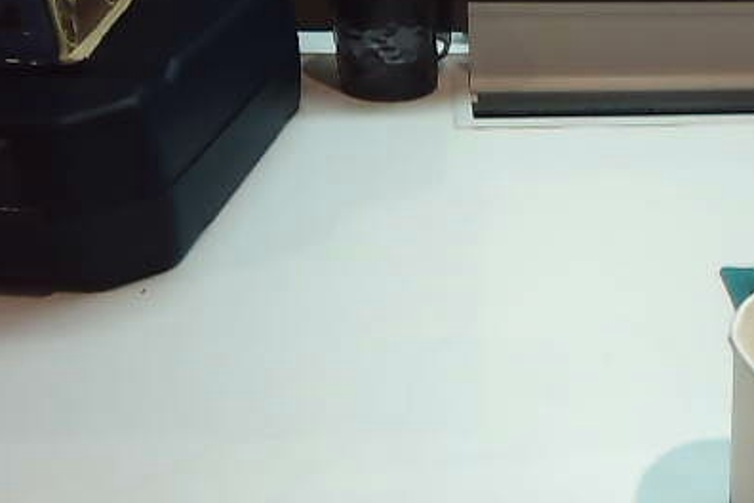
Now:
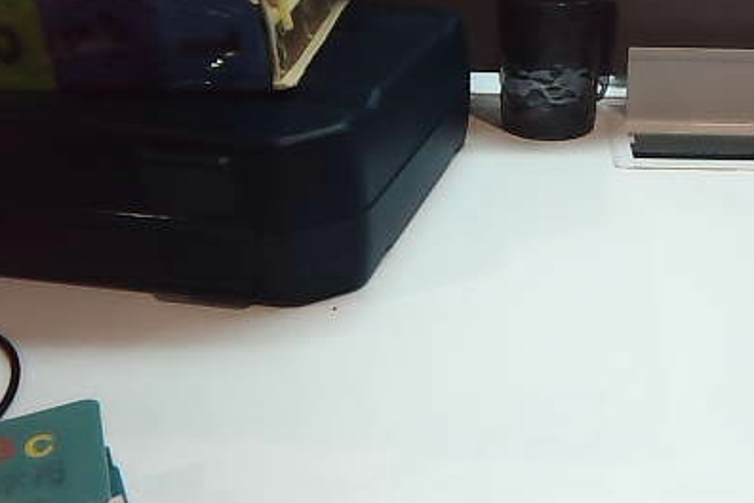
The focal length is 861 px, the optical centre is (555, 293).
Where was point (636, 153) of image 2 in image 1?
[477, 112]
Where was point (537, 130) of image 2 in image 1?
[375, 91]
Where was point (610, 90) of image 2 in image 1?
[453, 47]
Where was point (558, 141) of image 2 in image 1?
[398, 102]
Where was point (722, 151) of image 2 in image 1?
[564, 107]
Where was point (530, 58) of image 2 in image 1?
[361, 16]
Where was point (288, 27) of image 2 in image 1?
out of view
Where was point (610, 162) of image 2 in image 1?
[450, 123]
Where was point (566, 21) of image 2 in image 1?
out of view
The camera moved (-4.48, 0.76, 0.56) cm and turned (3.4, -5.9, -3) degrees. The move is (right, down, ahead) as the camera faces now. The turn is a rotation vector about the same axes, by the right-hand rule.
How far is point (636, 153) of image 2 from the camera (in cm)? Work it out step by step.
Same point in image 1: (477, 112)
Lens distortion: small
Without the rotation = (477, 112) rotated by (-3.4, 5.9, 3) degrees = (574, 164)
Shift in x = 574 - 636 = -62 px
Pixels from centre = 574 - 555 = 19 px
Depth = (focal length * move right - pixels from centre * move ahead) / shift = (861 * (-4.48) - 19 * 0.56) / (-62) = (-3857.28 - 10.64) / (-62) = -3867.92 / (-62) = 62.4 cm
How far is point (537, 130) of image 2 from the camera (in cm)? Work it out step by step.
Same point in image 1: (375, 91)
Lens distortion: small
Without the rotation = (375, 91) rotated by (-3.4, 5.9, 3) degrees = (477, 140)
Shift in x = 477 - 537 = -60 px
Pixels from centre = 477 - 555 = -78 px
Depth = (focal length * move right - pixels from centre * move ahead) / shift = (861 * (-4.48) - (-78) * 0.56) / (-60) = (-3857.28 - (-43.68)) / (-60) = -3813.6 / (-60) = 63.6 cm
